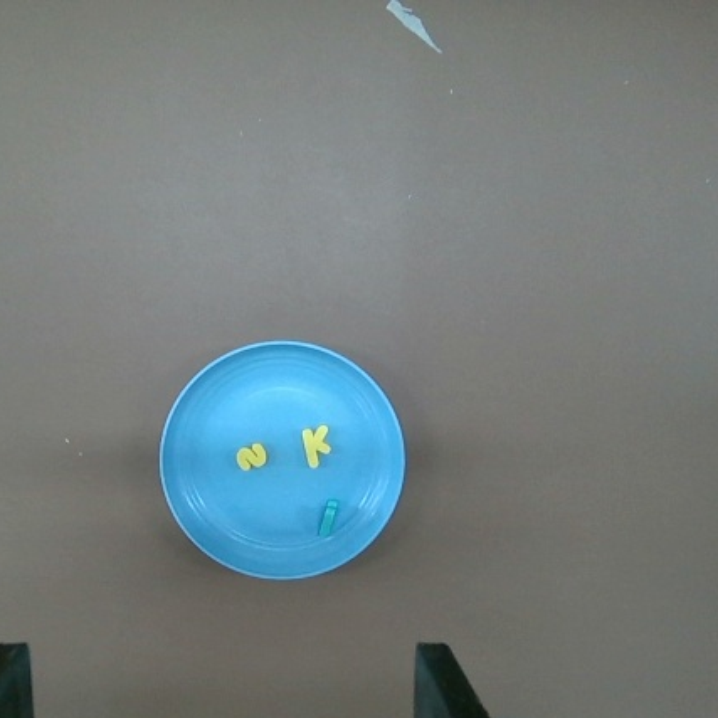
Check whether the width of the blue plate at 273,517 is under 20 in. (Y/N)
Y.
